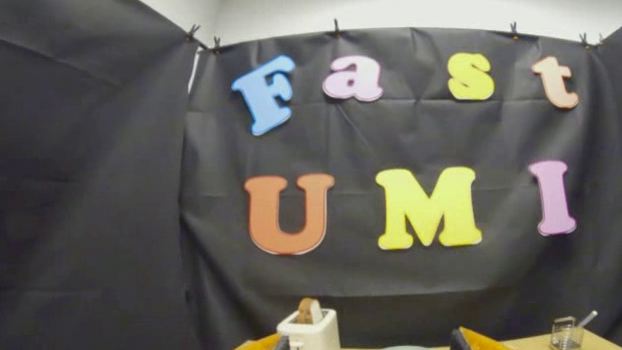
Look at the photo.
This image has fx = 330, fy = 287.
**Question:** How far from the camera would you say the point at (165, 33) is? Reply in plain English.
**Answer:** I'd estimate 122.4 cm.

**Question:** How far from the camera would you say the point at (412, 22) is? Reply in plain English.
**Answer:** I'd estimate 146.5 cm.

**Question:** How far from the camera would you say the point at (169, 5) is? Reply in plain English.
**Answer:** I'd estimate 160.7 cm.

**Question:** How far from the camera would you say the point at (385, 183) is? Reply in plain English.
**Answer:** I'd estimate 108.3 cm.

